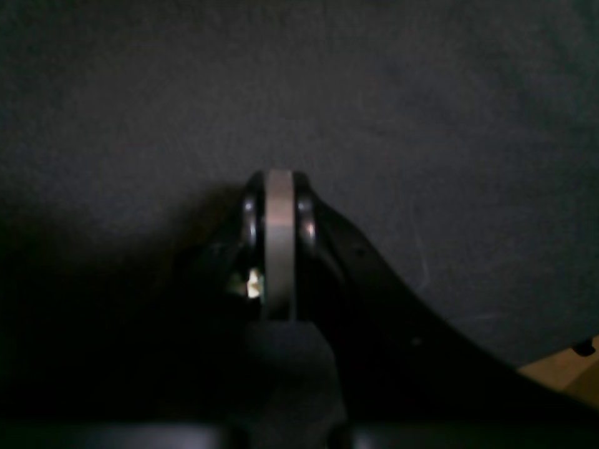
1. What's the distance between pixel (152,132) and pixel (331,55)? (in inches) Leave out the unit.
2.9
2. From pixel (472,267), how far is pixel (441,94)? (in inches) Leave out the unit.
3.2
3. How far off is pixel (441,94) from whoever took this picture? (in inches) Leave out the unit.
5.9
